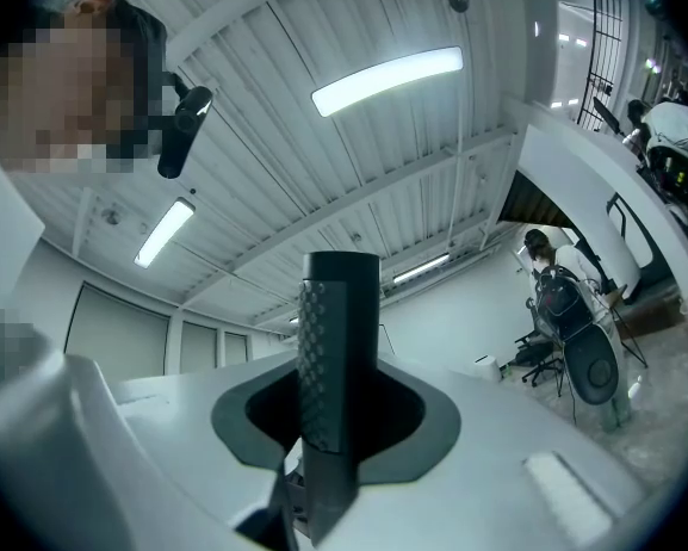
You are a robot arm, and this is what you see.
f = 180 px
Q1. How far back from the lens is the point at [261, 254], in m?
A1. 2.03m

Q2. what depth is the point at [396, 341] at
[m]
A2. 4.00m

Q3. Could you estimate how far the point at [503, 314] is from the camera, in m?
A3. 3.22m

